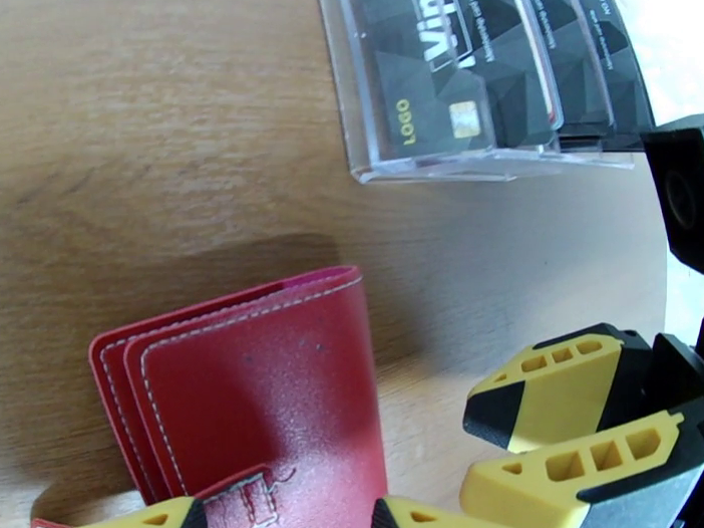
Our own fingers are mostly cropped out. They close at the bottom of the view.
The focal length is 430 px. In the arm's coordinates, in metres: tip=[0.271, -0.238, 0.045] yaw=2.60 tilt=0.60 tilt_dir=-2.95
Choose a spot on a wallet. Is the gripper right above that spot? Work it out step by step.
Wallet: pixel (240, 399)
Where the gripper would land: (275, 476)
Gap right in the image: about -0.009 m
Gap up in the image: about 0.024 m
Image right, in the arm's axes = (cos(yaw), sin(yaw)) = (cos(2.60), sin(2.60)) = (-0.857, 0.516)
Image up, in the arm's axes = (-sin(yaw), cos(yaw)) = (-0.516, -0.857)
Move = gap right * image right + gap up * image up = -0.009 * (-0.857, 0.516) + 0.024 * (-0.516, -0.857) = (-0.005, -0.025) m
New position = tip + move = (0.271, -0.238) + (-0.005, -0.025) = (0.266, -0.263) m
Length of the move = sqrt((-0.005)^2 + (-0.025)^2) = 0.025 m
Lined up (within 0.02 m)? 0.025 >= 0.02, so no
